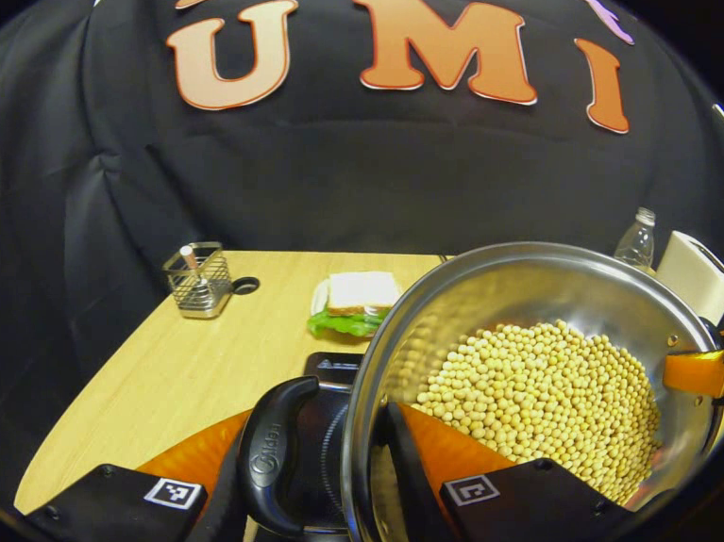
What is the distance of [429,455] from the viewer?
85mm

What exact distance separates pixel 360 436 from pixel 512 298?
0.490ft

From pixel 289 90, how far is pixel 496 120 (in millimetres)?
376

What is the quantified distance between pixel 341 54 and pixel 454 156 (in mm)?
289

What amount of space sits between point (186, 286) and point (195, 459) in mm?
374

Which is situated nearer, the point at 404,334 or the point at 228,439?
the point at 228,439

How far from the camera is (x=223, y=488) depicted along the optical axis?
62 millimetres

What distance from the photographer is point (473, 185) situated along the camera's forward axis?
0.534m

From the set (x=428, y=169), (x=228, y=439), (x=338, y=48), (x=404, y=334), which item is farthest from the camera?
(x=428, y=169)

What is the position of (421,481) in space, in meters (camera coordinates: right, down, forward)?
(0.022, 0.072, 0.070)

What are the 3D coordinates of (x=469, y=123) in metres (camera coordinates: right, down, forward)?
(0.202, -0.293, 0.456)

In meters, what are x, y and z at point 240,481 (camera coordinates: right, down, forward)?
(-0.037, 0.080, 0.071)

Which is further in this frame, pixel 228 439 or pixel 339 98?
pixel 339 98

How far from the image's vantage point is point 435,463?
8.0 cm

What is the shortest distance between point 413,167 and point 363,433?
519 millimetres

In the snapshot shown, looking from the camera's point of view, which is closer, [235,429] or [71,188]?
[235,429]

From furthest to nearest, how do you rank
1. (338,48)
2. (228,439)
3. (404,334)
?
(338,48), (404,334), (228,439)

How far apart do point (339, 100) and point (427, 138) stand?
0.171 metres

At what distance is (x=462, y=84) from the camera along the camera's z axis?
0.404m

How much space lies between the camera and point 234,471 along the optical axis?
0.074 metres

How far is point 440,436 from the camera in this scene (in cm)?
9.7

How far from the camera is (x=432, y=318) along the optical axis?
166mm

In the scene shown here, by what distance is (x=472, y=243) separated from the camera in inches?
24.23
